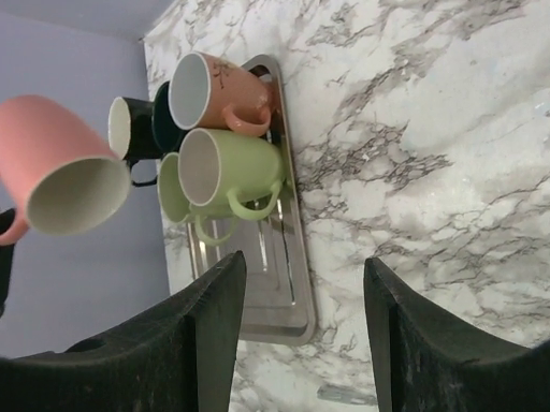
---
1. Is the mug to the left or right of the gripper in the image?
left
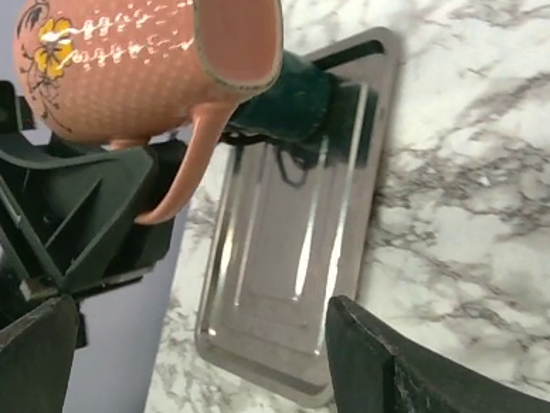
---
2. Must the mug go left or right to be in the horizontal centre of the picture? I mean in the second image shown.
right
